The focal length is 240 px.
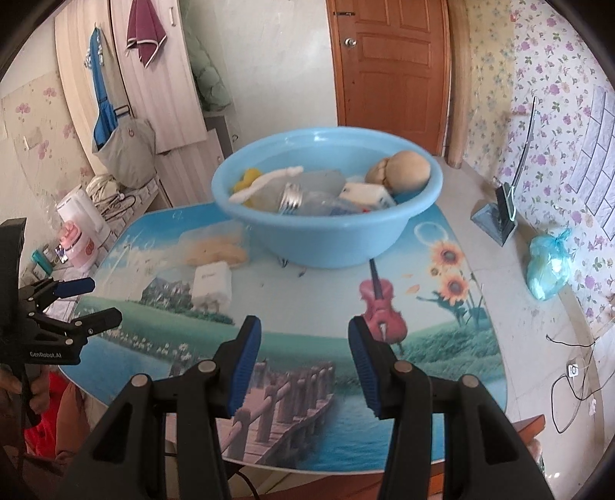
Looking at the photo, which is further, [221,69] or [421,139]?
[421,139]

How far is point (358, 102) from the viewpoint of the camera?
129.6 cm

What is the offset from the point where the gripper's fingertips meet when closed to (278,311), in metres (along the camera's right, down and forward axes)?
(-0.026, 0.012, 0.089)

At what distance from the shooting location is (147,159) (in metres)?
0.773

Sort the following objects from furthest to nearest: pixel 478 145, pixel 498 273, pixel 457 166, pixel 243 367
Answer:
pixel 457 166
pixel 478 145
pixel 498 273
pixel 243 367

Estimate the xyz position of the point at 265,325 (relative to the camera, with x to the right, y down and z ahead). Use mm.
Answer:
(-36, 60, 209)

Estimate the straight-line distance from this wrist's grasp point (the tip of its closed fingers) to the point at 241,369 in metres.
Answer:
0.056

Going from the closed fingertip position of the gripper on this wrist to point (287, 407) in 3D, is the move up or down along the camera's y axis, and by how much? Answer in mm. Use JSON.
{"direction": "down", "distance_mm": 76}

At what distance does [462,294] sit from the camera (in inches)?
8.00

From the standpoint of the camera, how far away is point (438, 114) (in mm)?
1305

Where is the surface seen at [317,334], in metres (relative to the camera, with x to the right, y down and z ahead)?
(0.011, 0.064, 0.198)

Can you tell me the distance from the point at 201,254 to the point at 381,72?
161.0 centimetres

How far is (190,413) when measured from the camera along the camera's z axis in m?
0.052

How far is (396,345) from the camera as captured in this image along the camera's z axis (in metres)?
0.181

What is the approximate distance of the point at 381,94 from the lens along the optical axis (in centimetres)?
124.1

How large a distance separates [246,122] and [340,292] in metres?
1.551

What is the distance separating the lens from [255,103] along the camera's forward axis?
1.273 metres

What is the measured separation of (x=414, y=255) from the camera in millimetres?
248

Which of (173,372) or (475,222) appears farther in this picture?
(475,222)

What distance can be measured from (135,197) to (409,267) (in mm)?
983

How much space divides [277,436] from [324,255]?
15.8cm

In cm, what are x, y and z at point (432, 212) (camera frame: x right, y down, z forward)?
(18.2, -6.7, 29.8)

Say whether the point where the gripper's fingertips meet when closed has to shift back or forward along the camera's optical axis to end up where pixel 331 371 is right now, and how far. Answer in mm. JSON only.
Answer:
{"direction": "forward", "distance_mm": 44}

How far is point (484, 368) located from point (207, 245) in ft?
1.085

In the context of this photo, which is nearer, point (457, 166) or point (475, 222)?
point (475, 222)

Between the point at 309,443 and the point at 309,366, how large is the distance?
6.5cm

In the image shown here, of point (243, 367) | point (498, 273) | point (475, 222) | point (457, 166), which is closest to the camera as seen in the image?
point (243, 367)
